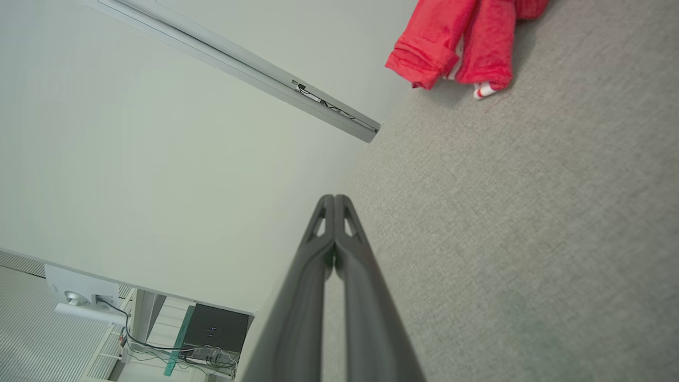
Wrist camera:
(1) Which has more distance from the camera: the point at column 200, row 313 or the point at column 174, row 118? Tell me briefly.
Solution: The point at column 200, row 313 is deeper.
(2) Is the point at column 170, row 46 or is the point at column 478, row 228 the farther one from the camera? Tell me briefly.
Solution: The point at column 170, row 46 is deeper.
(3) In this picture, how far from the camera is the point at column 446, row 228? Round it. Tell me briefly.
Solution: Close to 0.20m.
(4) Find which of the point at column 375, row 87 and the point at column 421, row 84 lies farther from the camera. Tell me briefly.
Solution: The point at column 375, row 87 is farther.
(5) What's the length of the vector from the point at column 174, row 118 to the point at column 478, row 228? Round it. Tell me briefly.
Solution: Best guess: 0.75m.
